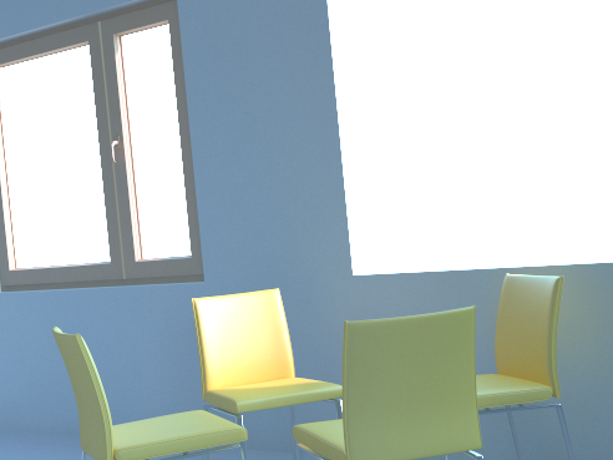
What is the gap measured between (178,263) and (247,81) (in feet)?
2.94

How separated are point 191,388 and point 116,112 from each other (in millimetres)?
1307

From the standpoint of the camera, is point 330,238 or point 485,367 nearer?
point 485,367

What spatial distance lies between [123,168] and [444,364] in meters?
2.62

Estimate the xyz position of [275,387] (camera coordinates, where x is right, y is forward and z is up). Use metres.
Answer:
(-0.11, 3.85, -0.55)

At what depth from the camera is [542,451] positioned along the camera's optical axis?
153 inches

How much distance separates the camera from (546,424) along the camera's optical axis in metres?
3.87

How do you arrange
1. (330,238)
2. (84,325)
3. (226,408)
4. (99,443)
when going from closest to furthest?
(99,443), (226,408), (330,238), (84,325)

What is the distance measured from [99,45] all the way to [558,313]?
261 centimetres

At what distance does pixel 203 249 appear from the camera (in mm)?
4713

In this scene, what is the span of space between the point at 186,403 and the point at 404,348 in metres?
2.29

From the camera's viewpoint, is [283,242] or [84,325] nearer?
[283,242]

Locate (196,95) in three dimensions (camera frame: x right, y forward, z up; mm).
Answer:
(-469, 4676, 571)

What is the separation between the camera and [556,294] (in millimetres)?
3469

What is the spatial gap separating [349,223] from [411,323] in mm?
1597

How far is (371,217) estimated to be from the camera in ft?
14.5

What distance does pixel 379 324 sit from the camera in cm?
269

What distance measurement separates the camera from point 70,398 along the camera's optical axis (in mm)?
5277

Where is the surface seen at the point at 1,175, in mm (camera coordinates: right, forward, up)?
(-1561, 5559, 282)

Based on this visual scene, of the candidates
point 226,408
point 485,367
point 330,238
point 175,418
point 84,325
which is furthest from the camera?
point 84,325

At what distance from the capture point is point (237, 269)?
15.1 ft

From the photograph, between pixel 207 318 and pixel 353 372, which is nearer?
pixel 353 372

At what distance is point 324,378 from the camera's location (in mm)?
4390
